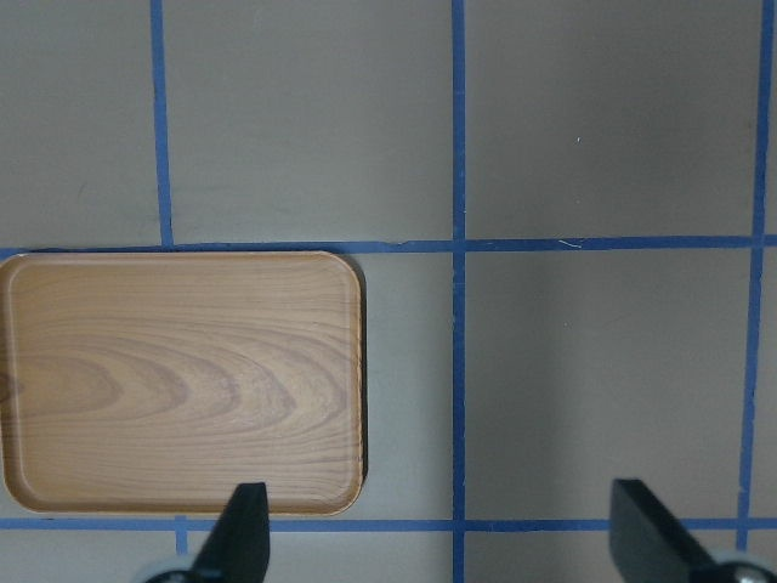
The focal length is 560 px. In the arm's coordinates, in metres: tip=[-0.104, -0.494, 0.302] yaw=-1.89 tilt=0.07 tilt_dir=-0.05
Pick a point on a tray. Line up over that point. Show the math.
Tray: at (168, 379)
Where the gripper would land: (417, 345)
Gap right in the picture ~ -0.213 m
Gap up in the picture ~ -0.026 m
Picture right, in the arm's axes = (cos(yaw), sin(yaw)) = (cos(-1.89), sin(-1.89)) = (-0.314, -0.949)
Picture up, in the arm's axes = (-sin(yaw), cos(yaw)) = (0.949, -0.314)
Move = gap right * picture right + gap up * picture up = -0.213 * (-0.314, -0.949) + (-0.026) * (0.949, -0.314) = (0.042, 0.210) m
Goal = tip + move = (-0.104, -0.494) + (0.042, 0.210) = (-0.062, -0.284) m
Distance to move = sqrt(0.042**2 + 0.210**2) = 0.214 m
Already lined up (within 0.02 m)? 0.214 >= 0.02, so no
